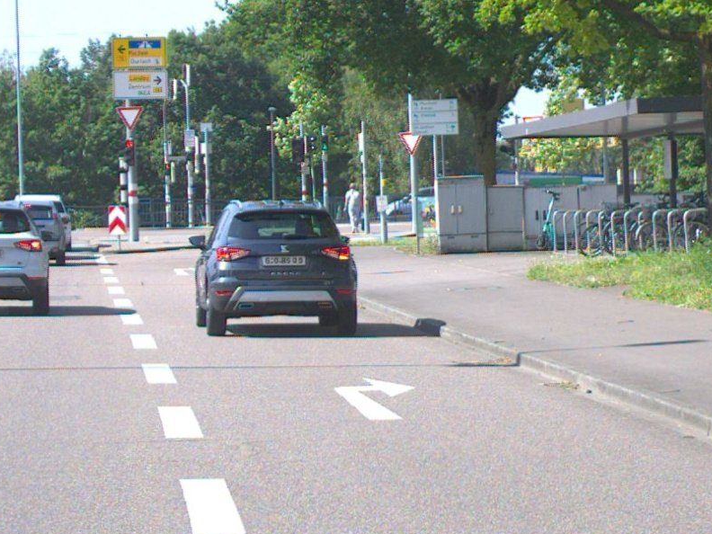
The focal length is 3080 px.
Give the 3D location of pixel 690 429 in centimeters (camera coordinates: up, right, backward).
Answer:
(-106, 219, -2018)

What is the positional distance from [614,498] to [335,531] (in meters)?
2.11

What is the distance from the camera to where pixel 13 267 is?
40718 millimetres

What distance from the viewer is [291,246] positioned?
112 feet

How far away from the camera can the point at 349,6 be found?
222 ft

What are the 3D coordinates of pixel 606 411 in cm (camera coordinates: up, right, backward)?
(-103, 179, -2199)

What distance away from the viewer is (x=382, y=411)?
22214 mm

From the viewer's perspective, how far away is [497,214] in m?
64.8

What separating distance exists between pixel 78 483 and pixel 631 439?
4.09 m

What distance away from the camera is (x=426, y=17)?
6584 centimetres

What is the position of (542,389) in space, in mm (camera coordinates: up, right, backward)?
(-971, 1485, -24536)

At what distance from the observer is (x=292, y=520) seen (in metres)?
14.9

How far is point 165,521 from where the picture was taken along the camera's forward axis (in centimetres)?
1489

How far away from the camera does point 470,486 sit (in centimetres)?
1658
